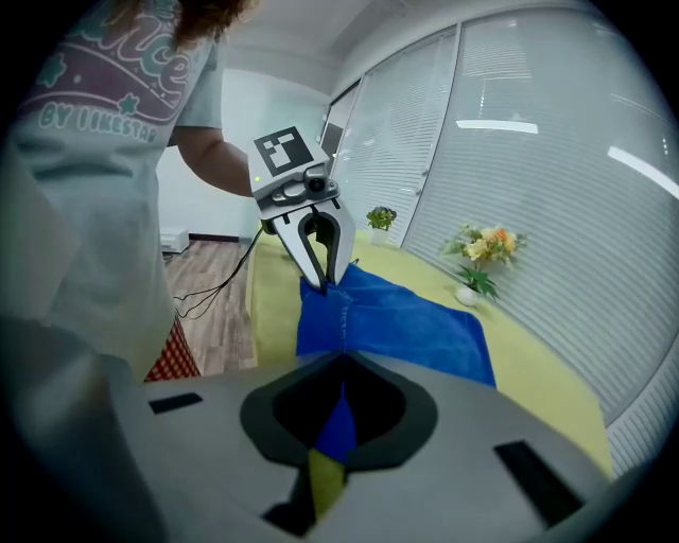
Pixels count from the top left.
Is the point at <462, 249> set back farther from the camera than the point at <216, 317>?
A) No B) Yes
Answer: A)
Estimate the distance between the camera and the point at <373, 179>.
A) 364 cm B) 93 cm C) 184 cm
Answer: B)
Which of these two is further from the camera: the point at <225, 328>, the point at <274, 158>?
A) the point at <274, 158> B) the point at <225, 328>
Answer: B)
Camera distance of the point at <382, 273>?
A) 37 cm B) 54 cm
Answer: A)
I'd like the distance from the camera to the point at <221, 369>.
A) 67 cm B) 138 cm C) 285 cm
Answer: A)
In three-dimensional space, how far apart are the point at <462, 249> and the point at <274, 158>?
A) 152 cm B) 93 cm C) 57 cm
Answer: C)
